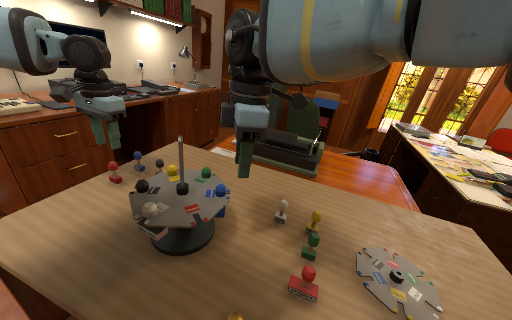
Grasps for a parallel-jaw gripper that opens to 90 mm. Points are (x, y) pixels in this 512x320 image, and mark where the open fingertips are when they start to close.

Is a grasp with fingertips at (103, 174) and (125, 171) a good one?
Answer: Yes

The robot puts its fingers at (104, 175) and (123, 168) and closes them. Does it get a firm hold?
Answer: Yes

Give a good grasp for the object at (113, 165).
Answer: [[106, 177], [121, 167]]

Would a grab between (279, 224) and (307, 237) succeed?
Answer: No

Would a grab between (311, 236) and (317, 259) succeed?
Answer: Yes

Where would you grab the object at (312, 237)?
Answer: [[300, 236], [324, 257]]

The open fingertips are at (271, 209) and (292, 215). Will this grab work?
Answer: Yes

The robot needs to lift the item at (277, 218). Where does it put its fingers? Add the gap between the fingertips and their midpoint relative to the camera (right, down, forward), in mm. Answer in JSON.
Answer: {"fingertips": [[270, 205], [293, 217]], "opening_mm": 66, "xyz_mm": [67, 132, 513]}

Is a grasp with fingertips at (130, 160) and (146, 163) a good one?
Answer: Yes

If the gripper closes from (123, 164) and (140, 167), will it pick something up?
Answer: No

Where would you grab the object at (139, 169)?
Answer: [[126, 164], [149, 158]]

